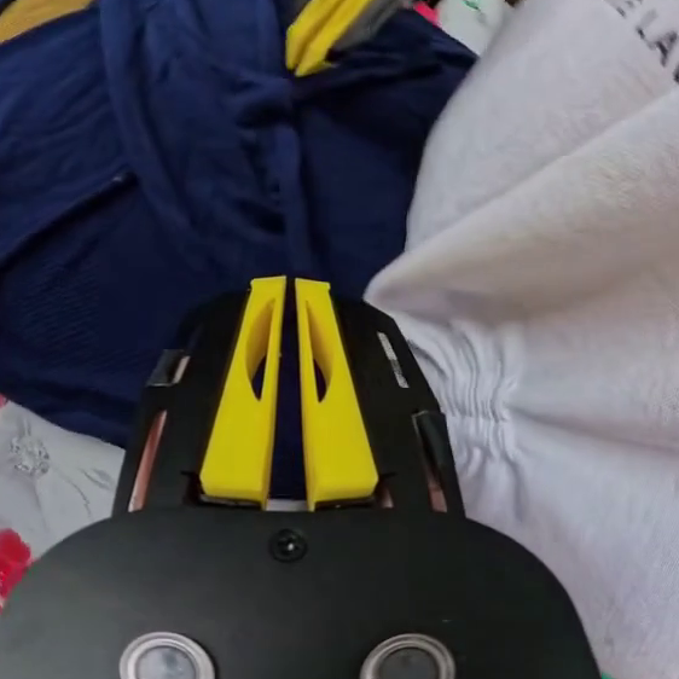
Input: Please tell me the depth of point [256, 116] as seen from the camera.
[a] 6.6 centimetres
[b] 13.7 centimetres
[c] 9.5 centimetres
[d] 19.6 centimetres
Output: d
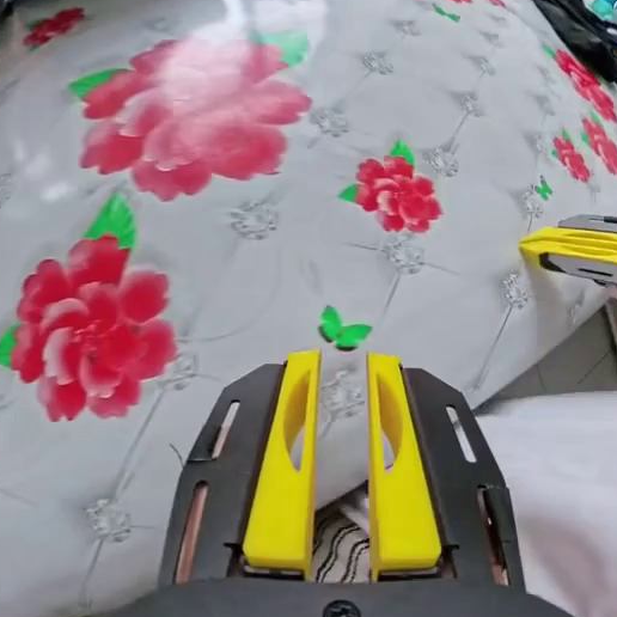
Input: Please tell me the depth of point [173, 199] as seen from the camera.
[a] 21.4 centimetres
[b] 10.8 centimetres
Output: a
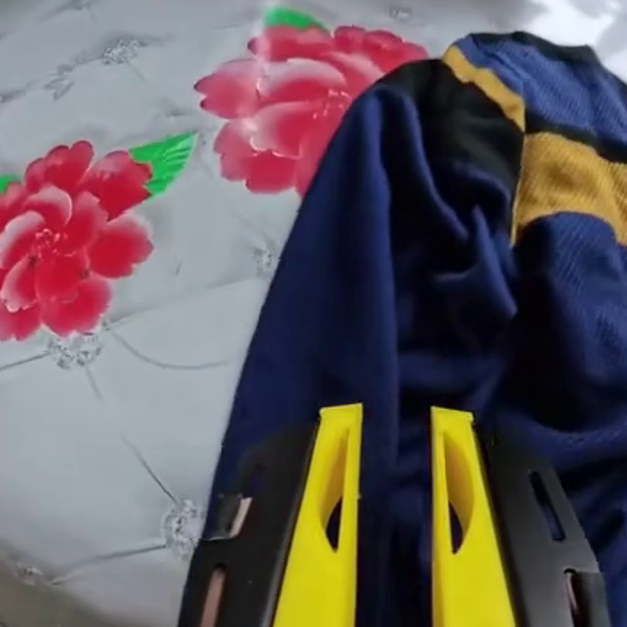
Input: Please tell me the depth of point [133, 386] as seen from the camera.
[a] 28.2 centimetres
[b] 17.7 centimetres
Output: b
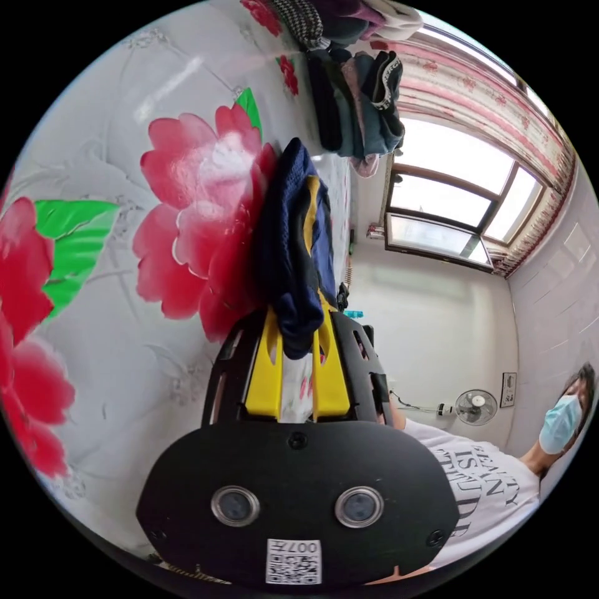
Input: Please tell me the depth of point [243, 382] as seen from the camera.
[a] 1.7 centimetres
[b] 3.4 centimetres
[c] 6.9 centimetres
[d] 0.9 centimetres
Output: c
